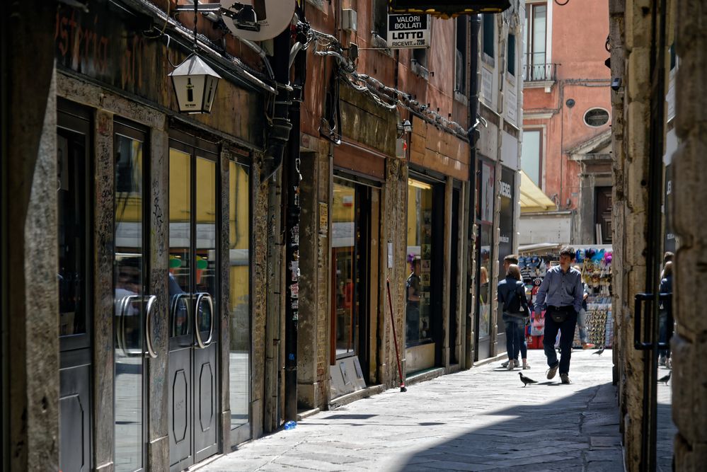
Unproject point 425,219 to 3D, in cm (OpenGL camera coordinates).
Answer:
(109, 25, -1697)

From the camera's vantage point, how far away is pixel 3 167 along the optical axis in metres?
4.25

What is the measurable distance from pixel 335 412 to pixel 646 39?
6119mm

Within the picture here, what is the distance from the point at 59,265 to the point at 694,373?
3741 mm

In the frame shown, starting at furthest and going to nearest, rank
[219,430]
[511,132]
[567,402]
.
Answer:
[511,132] → [567,402] → [219,430]

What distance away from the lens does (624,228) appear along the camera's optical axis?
8141 mm

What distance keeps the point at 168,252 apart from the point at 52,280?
11.6ft

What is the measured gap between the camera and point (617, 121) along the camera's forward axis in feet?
38.3

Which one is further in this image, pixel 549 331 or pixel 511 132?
pixel 511 132

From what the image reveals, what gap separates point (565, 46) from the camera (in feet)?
116

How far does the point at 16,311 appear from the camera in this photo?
4254 mm

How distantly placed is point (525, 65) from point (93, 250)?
30.4 metres

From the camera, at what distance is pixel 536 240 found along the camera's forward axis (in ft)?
116

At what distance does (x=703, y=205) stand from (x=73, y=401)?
13.0 feet

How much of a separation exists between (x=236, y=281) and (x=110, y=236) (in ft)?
8.87

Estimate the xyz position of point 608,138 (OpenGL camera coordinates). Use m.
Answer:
(7.77, 2.98, -34.22)

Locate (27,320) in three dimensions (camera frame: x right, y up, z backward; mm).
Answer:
(-1241, -323, -4266)

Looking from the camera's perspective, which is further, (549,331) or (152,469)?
(549,331)

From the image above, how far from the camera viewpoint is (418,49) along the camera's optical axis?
1631cm

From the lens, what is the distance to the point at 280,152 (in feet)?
33.5

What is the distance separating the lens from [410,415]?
11695mm

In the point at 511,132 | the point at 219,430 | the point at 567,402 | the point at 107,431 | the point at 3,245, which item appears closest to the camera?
the point at 3,245

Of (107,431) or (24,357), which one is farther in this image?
(107,431)
